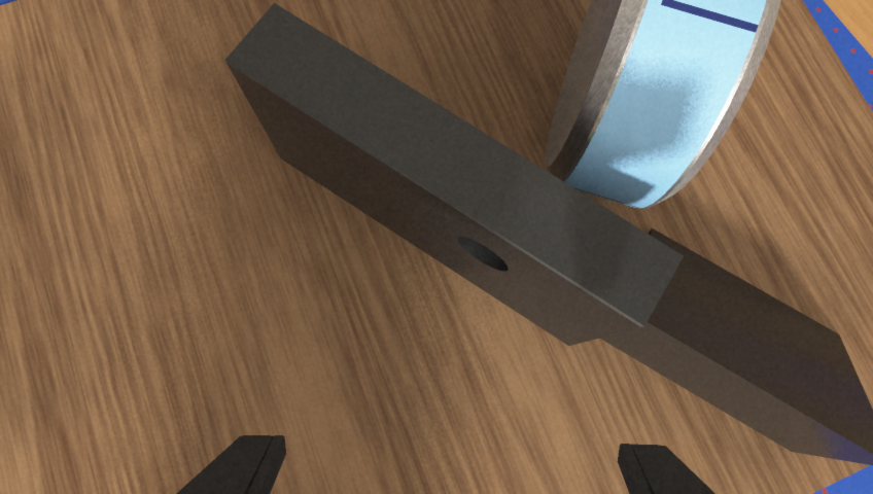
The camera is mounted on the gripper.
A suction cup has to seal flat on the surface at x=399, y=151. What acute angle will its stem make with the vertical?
Approx. 0 degrees

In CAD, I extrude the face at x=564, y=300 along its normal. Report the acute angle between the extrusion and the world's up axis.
Approx. 90 degrees

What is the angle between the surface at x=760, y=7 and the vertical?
Approx. 77 degrees

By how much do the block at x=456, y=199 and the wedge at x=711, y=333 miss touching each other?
Approx. 5 millimetres

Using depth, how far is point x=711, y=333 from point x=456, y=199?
Approx. 85 millimetres

